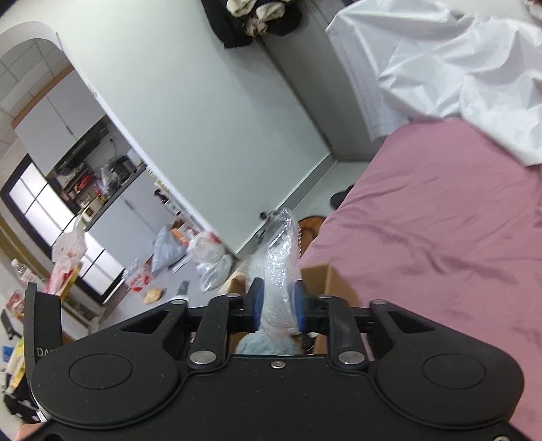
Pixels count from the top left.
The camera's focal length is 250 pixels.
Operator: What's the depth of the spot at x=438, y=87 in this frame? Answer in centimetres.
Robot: 47.7 centimetres.
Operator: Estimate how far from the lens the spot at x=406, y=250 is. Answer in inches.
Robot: Looks like 12.7 inches.
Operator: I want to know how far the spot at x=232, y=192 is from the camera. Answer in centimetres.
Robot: Estimated at 136.3 centimetres.
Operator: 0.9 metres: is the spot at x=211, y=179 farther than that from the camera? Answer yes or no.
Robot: Yes.
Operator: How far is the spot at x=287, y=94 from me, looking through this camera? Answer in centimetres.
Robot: Maybe 143.9 centimetres.
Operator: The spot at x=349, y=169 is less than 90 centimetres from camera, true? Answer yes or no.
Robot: No.
